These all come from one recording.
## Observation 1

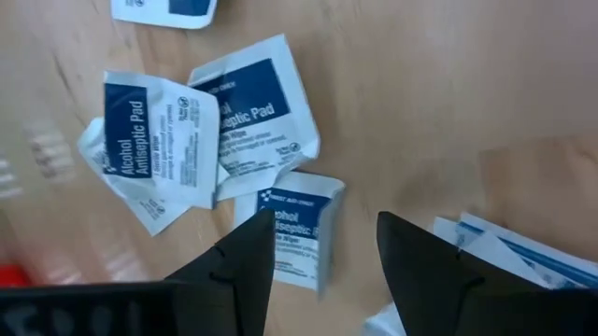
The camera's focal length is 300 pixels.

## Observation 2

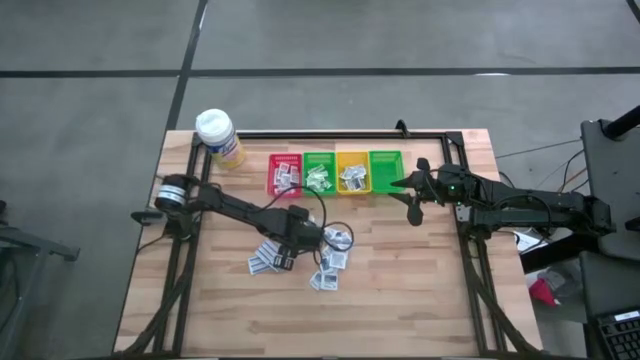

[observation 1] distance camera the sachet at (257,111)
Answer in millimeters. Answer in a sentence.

The depth is 105 millimeters.

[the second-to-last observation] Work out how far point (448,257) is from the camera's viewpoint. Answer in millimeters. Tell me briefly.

Depth: 71 millimeters.

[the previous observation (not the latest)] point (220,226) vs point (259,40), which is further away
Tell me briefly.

Point (220,226), I'd say.

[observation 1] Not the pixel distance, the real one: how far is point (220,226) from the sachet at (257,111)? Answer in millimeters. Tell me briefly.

~53 millimeters

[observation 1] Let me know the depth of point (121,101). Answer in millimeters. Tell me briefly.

About 107 millimeters.

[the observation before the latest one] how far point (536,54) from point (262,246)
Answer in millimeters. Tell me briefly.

Around 101 millimeters, point to point.

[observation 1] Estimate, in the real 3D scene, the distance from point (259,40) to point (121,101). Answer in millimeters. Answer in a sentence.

My estimate is 53 millimeters.

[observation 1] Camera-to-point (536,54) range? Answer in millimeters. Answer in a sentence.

It's roughly 92 millimeters from the lens.

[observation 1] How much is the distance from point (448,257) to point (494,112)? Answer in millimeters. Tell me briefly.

Somewhere around 56 millimeters.

